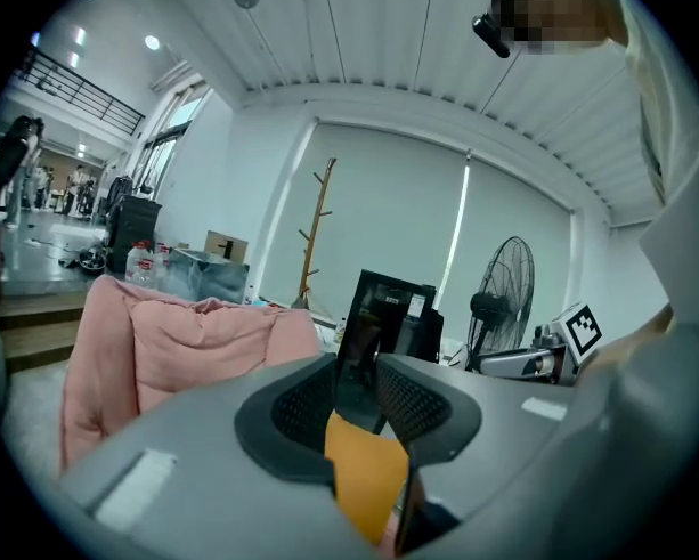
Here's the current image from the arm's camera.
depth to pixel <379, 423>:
84 cm
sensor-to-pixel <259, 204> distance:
141 cm
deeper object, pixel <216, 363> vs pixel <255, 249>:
pixel <255, 249>
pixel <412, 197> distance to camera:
146 cm
